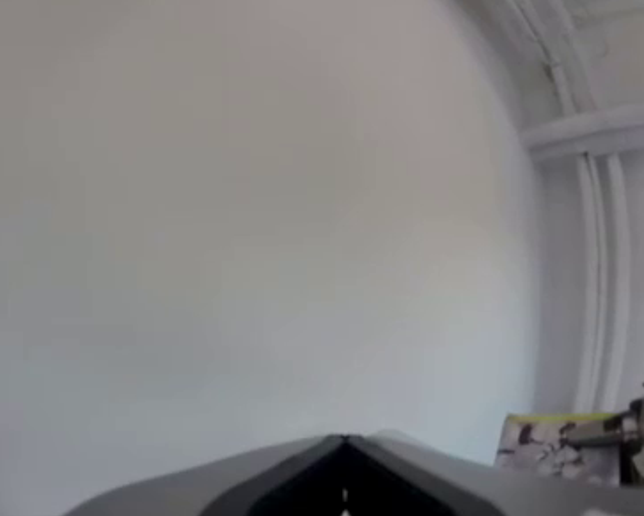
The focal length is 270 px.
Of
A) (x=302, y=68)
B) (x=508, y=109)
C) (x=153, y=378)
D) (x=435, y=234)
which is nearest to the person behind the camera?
(x=153, y=378)

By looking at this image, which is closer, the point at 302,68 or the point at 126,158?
the point at 126,158

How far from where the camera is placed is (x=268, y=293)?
0.45 metres

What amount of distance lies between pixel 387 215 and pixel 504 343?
844 mm

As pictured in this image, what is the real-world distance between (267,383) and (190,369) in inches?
5.32

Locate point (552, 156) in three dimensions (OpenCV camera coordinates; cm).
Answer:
(145.4, -72.9, 139.6)

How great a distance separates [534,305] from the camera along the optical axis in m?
1.23

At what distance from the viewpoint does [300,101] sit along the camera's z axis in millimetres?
514

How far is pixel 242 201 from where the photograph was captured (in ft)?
1.46

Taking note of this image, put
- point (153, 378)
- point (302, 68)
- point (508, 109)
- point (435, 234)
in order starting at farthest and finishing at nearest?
point (508, 109), point (435, 234), point (302, 68), point (153, 378)

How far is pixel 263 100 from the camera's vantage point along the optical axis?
1.560 ft

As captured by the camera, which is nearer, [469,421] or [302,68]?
[302,68]

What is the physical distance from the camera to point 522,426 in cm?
31.5

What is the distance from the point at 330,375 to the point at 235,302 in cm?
24.2

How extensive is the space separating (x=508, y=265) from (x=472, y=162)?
1.541 ft

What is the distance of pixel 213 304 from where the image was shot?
1.317 ft

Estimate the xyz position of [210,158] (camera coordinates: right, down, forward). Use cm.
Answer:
(-17.8, -16.4, 42.0)

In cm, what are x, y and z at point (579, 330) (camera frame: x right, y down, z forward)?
(169.5, 39.5, 128.3)

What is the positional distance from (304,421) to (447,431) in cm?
58.0

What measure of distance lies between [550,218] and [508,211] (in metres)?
0.88

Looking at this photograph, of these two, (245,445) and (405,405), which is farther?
(405,405)

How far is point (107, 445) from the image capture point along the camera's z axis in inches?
10.59

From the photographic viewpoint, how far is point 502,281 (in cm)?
97.5
